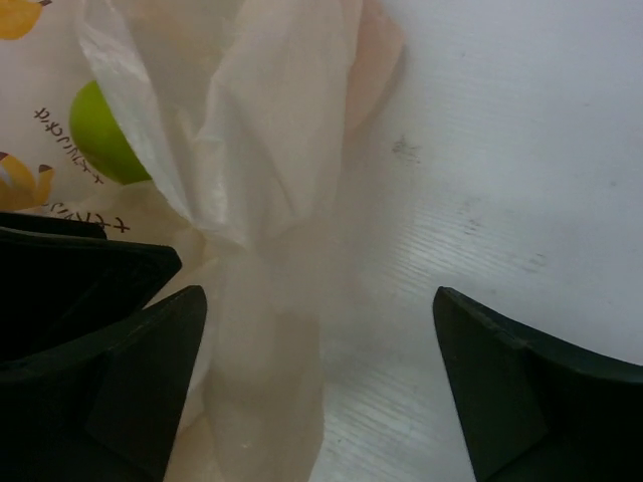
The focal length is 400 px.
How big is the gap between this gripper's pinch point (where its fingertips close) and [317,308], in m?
0.09

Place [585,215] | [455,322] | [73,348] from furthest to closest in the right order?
[585,215] > [455,322] > [73,348]

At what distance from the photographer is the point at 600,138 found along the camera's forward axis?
20.0 cm

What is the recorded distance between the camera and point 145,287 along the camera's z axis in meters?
0.17

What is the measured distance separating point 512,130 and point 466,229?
60 mm

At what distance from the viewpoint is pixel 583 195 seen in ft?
0.65

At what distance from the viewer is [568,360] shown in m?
0.07

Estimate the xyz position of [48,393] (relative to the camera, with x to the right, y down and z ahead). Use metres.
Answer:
(-0.044, 0.025, 0.064)

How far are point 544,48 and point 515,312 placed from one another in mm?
145

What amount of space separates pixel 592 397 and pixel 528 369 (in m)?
0.02

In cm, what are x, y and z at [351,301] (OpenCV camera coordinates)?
(1.9, 3.6, 22.7)

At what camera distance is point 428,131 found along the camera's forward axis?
22.7cm

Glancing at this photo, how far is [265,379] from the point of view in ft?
0.75

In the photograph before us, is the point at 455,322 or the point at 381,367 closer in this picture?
the point at 455,322

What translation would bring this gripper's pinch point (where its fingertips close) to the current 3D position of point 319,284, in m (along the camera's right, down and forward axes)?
(0.001, 0.006, 0.085)

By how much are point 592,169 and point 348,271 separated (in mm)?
137

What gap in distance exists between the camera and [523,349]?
82 mm

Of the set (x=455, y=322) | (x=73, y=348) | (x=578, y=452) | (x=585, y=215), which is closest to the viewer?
(x=578, y=452)

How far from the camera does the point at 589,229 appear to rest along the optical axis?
0.20 metres

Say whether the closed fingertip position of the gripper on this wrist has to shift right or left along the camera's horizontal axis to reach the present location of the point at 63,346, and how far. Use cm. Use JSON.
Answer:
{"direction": "left", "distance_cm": 5.8}

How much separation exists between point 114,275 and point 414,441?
16.9 cm

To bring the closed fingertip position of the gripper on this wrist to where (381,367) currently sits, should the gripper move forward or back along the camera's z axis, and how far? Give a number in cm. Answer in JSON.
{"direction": "forward", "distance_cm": 6.8}

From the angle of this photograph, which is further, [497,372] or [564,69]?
[564,69]

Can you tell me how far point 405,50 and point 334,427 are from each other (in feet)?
0.74

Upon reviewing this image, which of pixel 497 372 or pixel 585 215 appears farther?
pixel 585 215

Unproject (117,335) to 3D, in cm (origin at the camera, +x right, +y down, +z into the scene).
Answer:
(-4.8, 2.3, 9.5)

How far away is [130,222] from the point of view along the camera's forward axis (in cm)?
22.0
